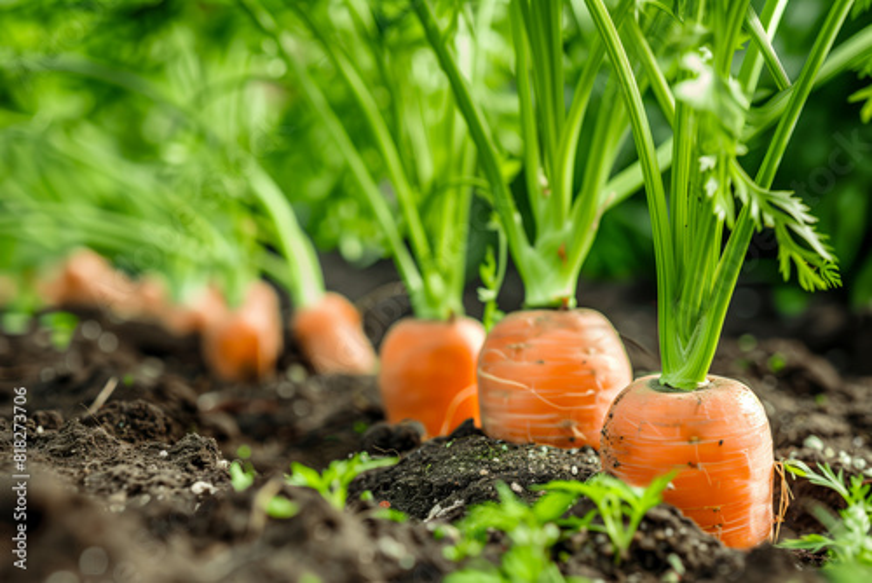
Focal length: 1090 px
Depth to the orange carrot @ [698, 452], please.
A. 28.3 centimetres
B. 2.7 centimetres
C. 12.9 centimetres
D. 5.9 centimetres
A
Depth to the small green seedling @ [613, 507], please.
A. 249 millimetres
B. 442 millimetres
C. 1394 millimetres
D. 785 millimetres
A
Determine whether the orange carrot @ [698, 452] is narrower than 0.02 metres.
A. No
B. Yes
A
